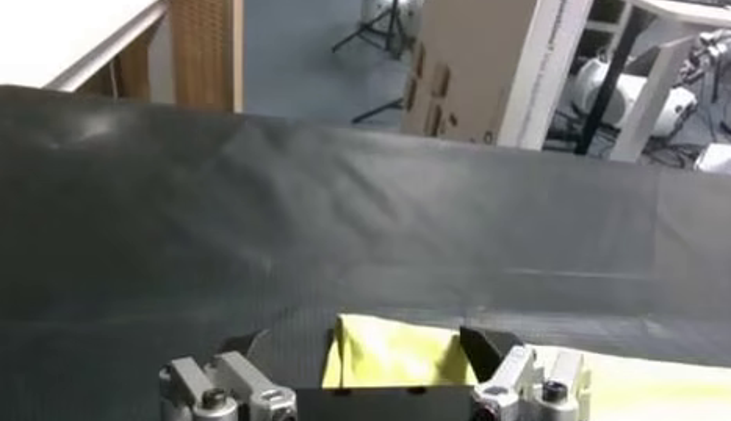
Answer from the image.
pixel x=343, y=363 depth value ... 218 millimeters
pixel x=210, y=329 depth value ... 221 millimeters
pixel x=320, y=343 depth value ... 226 millimeters
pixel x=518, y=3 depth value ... 1045 millimeters
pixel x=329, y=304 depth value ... 245 millimeters
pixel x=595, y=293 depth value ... 286 millimeters
